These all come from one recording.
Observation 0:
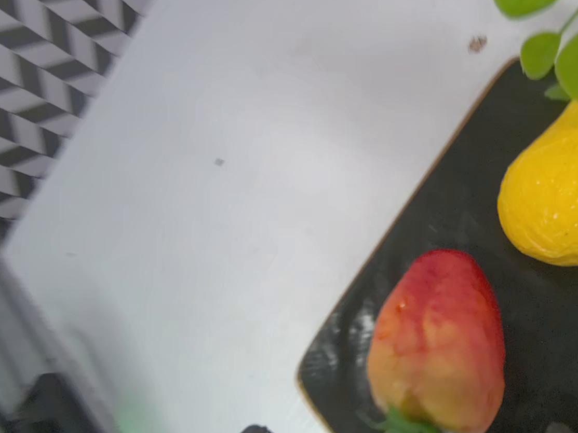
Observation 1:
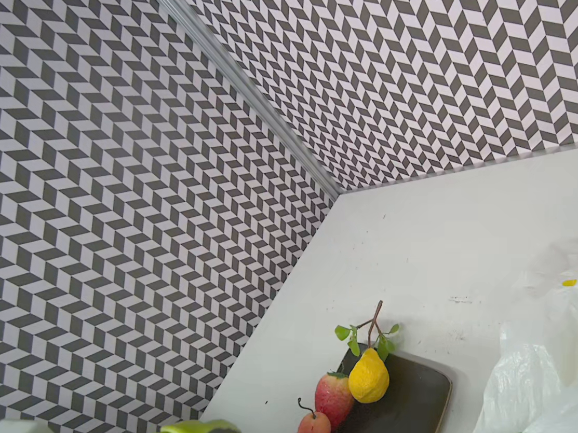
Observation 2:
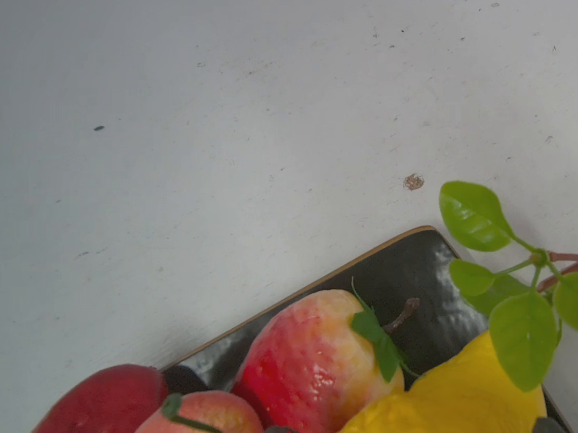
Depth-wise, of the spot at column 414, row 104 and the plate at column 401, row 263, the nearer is the plate at column 401, row 263.
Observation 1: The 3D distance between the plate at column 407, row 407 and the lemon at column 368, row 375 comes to 6 cm.
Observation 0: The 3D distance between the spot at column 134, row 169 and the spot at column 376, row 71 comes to 22 cm.
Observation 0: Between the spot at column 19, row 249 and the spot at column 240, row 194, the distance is 26 cm.
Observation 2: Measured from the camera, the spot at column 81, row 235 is 23 cm away.
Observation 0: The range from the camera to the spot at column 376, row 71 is 22 cm.
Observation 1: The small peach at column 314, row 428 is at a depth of 40 cm.
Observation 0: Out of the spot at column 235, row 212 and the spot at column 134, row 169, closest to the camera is the spot at column 235, row 212.
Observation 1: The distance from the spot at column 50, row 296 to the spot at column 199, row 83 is 46 cm.
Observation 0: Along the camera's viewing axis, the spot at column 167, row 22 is 38 cm out.
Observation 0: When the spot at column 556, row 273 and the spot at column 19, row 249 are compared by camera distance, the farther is the spot at column 19, row 249.
